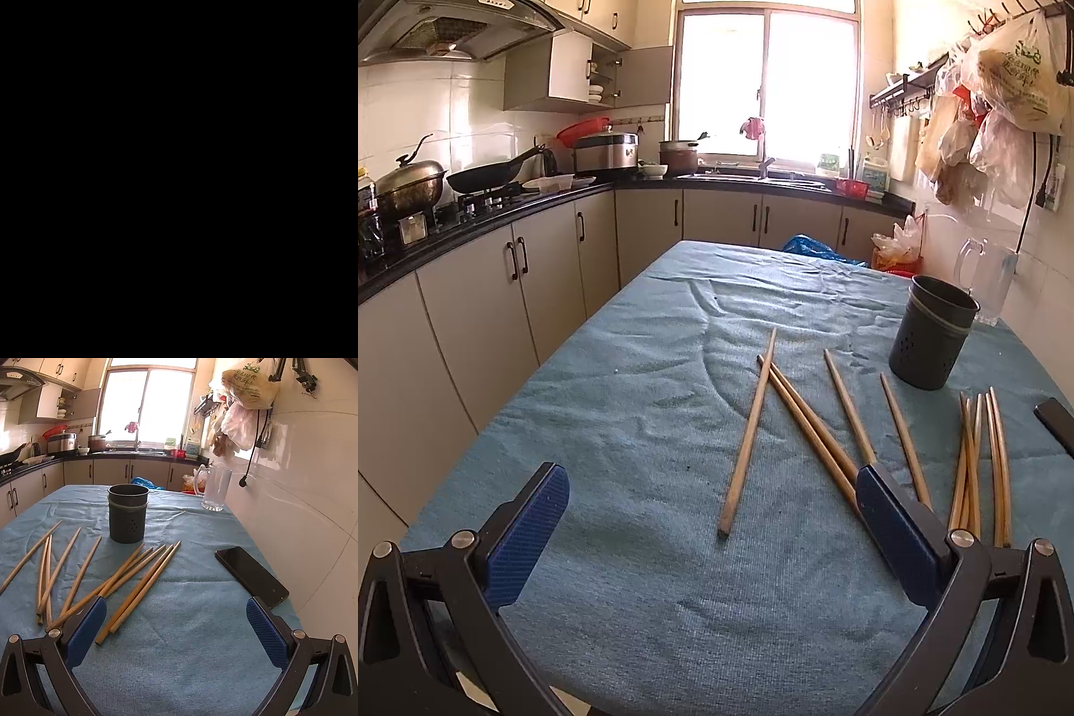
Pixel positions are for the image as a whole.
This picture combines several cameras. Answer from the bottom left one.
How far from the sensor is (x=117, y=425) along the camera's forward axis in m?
1.707

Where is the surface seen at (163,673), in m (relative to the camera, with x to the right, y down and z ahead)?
(-0.016, 0.141, 0.134)

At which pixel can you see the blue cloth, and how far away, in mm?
[188,647], 166 mm

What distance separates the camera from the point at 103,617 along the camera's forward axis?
97mm

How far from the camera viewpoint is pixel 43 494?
3.584 feet

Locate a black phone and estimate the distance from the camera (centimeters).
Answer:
[251,576], 28.9 centimeters

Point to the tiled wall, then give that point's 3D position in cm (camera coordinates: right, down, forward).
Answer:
(317, 496), at (37.1, -11.7, 33.1)

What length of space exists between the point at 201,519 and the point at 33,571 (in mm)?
434

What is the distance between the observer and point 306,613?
1.032ft

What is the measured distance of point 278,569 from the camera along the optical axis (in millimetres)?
477

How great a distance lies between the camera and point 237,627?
0.199 m

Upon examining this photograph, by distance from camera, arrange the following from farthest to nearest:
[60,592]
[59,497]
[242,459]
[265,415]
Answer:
[242,459] > [265,415] > [59,497] > [60,592]

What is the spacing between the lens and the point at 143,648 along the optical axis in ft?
0.515

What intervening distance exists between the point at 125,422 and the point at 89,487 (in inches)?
66.35

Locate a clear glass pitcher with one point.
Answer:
(215, 487)

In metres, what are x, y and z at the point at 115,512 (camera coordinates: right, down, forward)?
(-0.117, -0.046, 0.294)

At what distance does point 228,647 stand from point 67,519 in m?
0.442

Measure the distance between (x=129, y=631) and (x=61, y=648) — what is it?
135 millimetres

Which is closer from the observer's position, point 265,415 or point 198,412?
point 265,415

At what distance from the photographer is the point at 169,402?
5.288 ft

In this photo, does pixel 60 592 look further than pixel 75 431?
No
